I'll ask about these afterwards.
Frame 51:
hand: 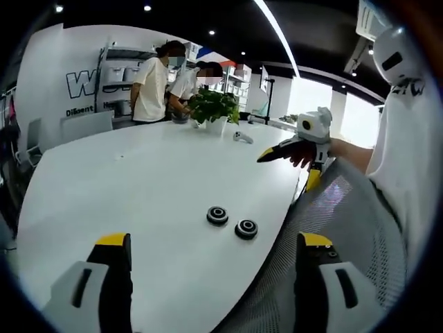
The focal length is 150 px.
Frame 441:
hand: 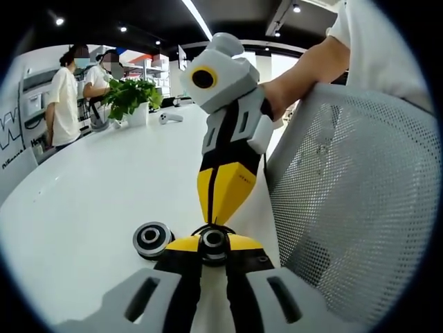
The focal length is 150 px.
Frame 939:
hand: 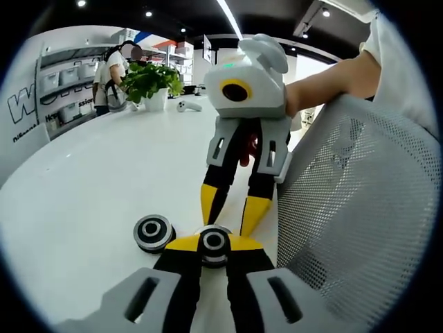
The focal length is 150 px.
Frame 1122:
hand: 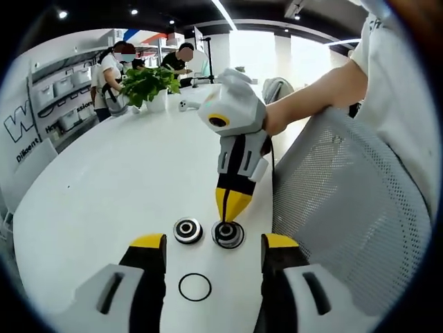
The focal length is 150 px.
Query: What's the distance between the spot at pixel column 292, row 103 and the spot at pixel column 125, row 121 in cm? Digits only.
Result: 87.4
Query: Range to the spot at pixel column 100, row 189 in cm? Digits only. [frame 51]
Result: 30.6
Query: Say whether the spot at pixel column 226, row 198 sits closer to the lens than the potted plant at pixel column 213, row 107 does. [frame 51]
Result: Yes.
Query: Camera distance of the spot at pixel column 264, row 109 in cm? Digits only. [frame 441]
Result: 13.1
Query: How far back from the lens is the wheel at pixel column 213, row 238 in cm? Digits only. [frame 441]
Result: 12.4
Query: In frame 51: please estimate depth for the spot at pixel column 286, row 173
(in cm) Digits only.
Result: 55.3
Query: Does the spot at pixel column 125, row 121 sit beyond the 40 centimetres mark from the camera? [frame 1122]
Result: Yes.
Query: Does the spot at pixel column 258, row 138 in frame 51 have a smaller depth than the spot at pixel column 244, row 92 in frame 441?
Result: No.
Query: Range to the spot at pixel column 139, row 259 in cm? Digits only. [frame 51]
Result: 18.0
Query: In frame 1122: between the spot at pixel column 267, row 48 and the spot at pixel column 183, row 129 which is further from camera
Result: spot at pixel column 267, row 48
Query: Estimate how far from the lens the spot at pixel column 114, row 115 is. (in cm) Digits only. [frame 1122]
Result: 85.3
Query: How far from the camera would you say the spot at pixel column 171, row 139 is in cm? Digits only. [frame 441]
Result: 44.1
